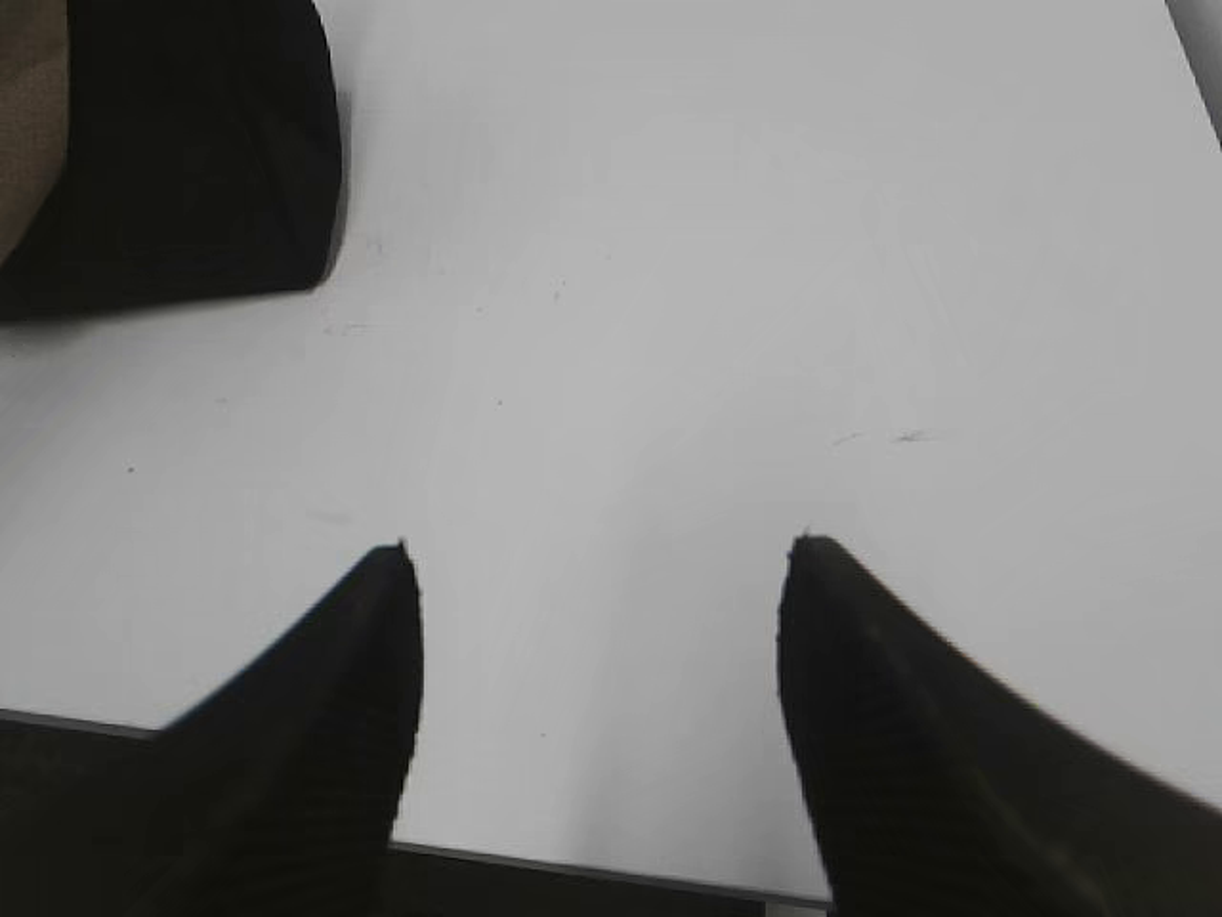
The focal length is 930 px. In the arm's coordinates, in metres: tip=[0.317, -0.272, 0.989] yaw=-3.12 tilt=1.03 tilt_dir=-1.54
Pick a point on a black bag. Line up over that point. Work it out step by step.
Black bag: pixel (193, 155)
Going straight down, the gripper lands at: (606, 886)
Gap right in the picture: about -0.163 m
Gap up in the picture: about 0.263 m
Picture right, in the arm's axes = (cos(yaw), sin(yaw)) = (cos(-3.12), sin(-3.12)) = (-1.000, -0.022)
Picture up, in the arm's axes = (-sin(yaw), cos(yaw)) = (0.022, -1.000)
Move = gap right * picture right + gap up * picture up = -0.163 * (-1.000, -0.022) + 0.263 * (0.022, -1.000) = (0.169, -0.259) m
Goal = tip + move = (0.317, -0.272) + (0.169, -0.259) = (0.486, -0.531) m
Distance to move = sqrt(0.169^2 + (-0.259)^2) = 0.309 m
Lined up already (within 0.02 m)? 0.309 >= 0.02, so no
